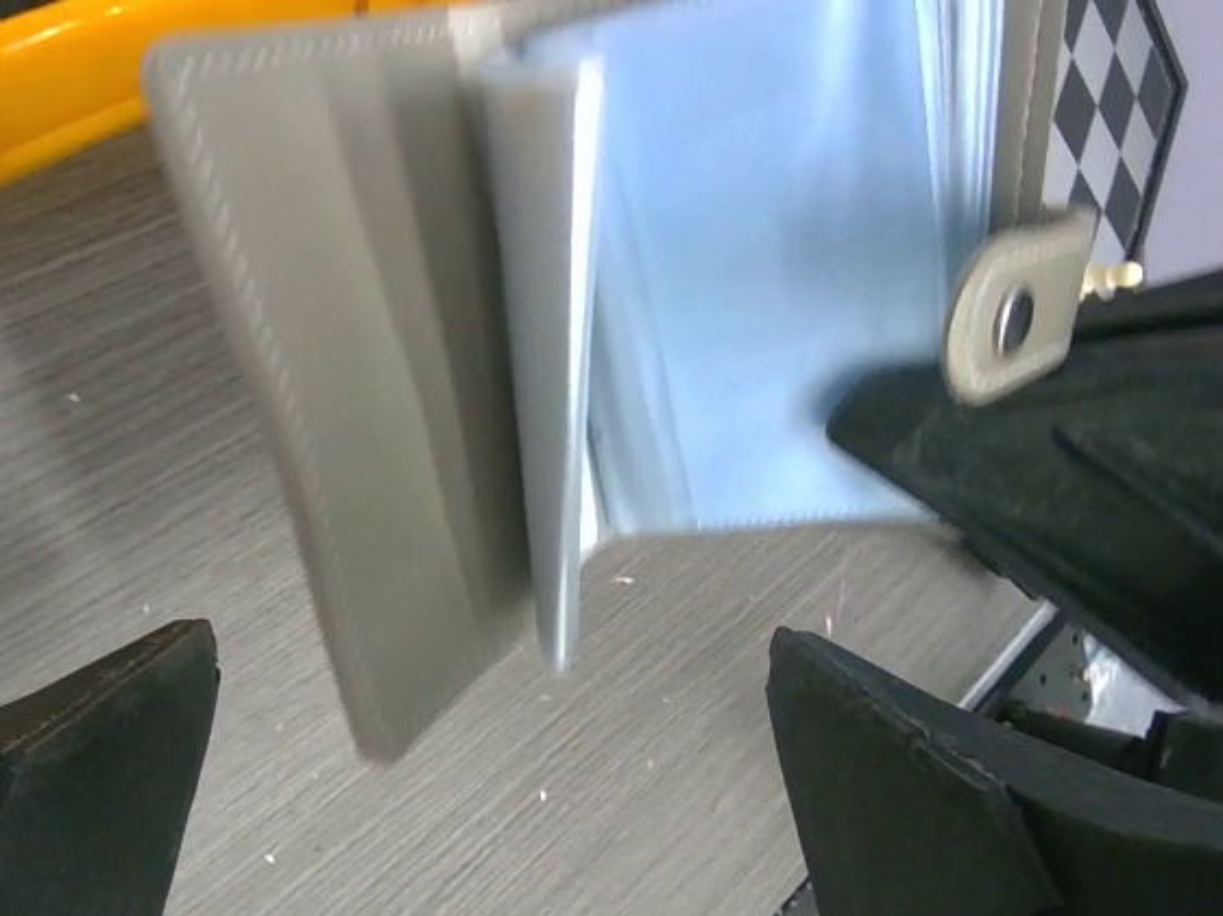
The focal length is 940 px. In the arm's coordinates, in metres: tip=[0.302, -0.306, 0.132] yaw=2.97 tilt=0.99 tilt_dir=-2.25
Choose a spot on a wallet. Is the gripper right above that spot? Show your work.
Wallet: pixel (386, 162)
Where the gripper would land: (463, 635)
Gap right in the image ≈ -0.020 m
Gap up in the image ≈ 0.070 m
Image right, in the arm's axes = (cos(yaw), sin(yaw)) = (cos(2.97), sin(2.97)) = (-0.985, 0.171)
Image up, in the arm's axes = (-sin(yaw), cos(yaw)) = (-0.171, -0.985)
Move = gap right × image right + gap up × image up = -0.020 × (-0.985, 0.171) + 0.070 × (-0.171, -0.985) = (0.008, -0.072) m
Goal = tip + move = (0.302, -0.306) + (0.008, -0.072) = (0.310, -0.378) m
Distance to move = √(0.008² + (-0.072)²) = 0.072 m
Lined up (within 0.02 m)? 0.072 ≥ 0.02, so no
